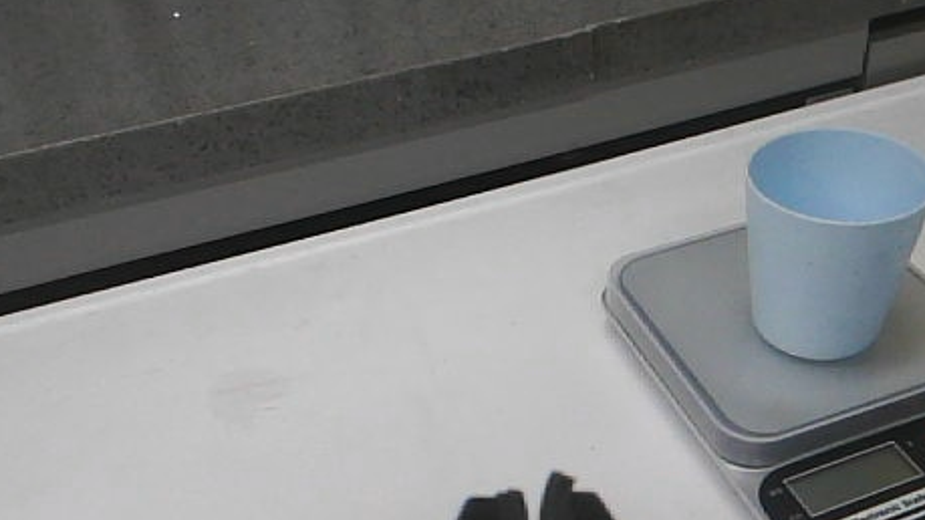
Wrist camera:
[request] Is the cup too wide to fit between gripper fingers that open to 200 mm?
Options: No | Yes
[reply] No
[request] Image-space vertical direction of the scale at (889, 456) relative to the cup: up or down?
Options: up | down
[reply] down
